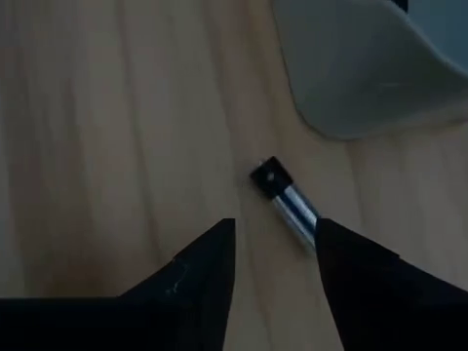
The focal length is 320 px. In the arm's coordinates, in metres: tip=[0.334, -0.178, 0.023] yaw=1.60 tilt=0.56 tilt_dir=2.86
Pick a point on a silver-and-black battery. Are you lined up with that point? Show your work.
Silver-and-black battery: at (284, 199)
Going straight down, the gripper lands at: (256, 231)
Error right in the image ≈ 0.011 m
Error up in the image ≈ 0.014 m
Image right, in the arm's axes = (cos(yaw), sin(yaw)) = (cos(1.60), sin(1.60)) = (-0.029, 1.000)
Image up, in the arm's axes = (-sin(yaw), cos(yaw)) = (-1.000, -0.029)
Move = error right × image right + error up × image up = 0.011 × (-0.029, 1.000) + 0.014 × (-1.000, -0.029) = (-0.014, 0.011) m
Goal = tip + move = (0.334, -0.178) + (-0.014, 0.011) = (0.320, -0.167) m
Distance to move = √((-0.014)² + 0.011²) = 0.018 m
Lined up (within 0.02 m)? 0.018 < 0.02, so yes
